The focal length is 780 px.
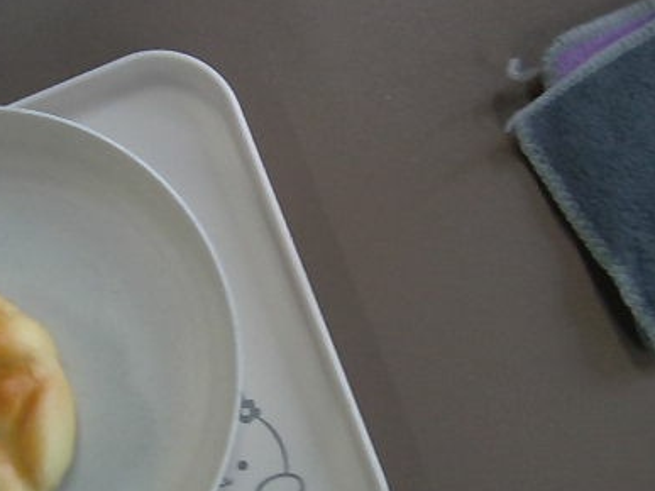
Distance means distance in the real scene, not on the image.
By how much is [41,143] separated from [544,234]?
19.4 cm

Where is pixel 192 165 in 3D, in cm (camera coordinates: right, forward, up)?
(-5.4, 31.0, 3.2)

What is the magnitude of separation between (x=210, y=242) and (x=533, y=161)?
0.416 feet

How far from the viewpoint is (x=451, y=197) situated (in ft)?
1.012

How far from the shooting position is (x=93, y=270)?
298 millimetres

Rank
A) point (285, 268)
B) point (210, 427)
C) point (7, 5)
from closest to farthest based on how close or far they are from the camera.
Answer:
1. point (210, 427)
2. point (285, 268)
3. point (7, 5)

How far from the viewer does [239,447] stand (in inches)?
11.45

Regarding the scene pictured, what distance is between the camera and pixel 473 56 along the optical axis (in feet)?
1.042

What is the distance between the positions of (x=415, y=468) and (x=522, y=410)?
4.5 centimetres

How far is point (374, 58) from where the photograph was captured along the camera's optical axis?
31.8 cm

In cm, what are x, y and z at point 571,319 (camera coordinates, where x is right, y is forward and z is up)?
(9.1, 30.1, -2.8)

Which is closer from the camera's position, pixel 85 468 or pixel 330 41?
pixel 85 468

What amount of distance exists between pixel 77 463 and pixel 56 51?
0.549ft

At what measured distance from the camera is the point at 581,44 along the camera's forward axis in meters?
0.312

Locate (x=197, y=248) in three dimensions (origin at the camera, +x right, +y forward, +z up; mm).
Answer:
(-48, 286, -1)

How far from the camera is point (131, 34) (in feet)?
1.054

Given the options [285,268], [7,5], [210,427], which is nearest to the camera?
[210,427]

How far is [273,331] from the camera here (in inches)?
11.74

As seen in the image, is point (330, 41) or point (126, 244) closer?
point (126, 244)

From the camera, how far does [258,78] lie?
317 mm

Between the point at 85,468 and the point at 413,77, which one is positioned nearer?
the point at 85,468

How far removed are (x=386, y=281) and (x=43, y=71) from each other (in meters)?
0.165

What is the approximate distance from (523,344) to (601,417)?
0.038 metres
